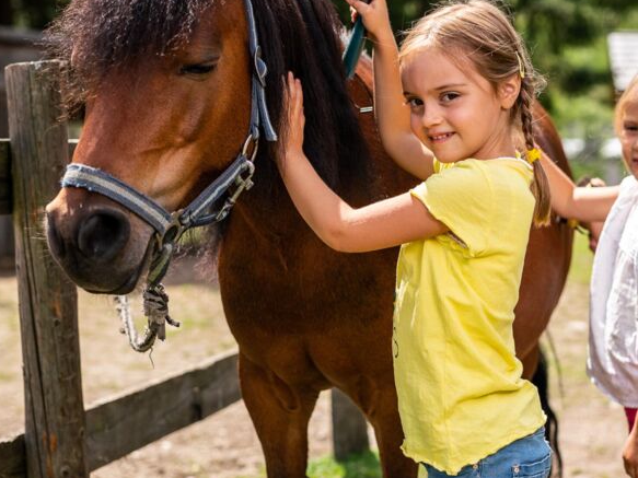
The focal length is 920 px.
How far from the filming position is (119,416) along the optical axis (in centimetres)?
349

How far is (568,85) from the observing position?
24574 mm

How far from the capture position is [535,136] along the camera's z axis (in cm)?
362

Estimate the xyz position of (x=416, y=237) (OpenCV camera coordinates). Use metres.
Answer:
(0.22, 0.00, 2.12)

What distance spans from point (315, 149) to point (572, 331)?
649cm

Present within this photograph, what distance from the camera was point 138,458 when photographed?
5.31 metres

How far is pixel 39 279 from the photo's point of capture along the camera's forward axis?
2831 mm

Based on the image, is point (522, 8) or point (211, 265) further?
point (522, 8)

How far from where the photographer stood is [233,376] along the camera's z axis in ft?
14.3

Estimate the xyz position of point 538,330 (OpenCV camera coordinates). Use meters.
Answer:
(0.86, 0.36, 3.56)

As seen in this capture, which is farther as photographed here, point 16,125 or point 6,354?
point 6,354

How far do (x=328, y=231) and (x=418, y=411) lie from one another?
0.47m

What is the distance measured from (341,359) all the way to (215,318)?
655cm

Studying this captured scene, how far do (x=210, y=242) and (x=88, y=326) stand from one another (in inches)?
258

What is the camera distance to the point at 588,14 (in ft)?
66.3

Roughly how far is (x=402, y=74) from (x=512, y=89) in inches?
10.4

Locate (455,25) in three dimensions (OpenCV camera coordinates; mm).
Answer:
(314, -488, 2117)

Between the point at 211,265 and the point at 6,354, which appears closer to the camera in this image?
the point at 211,265

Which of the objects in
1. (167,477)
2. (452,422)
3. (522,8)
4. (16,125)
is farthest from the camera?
(522,8)

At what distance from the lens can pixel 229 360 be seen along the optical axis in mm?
4328

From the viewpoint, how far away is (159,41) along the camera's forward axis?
2.07m

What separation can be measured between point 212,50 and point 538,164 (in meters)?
0.85

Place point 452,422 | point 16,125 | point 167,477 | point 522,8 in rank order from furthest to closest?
point 522,8, point 167,477, point 16,125, point 452,422
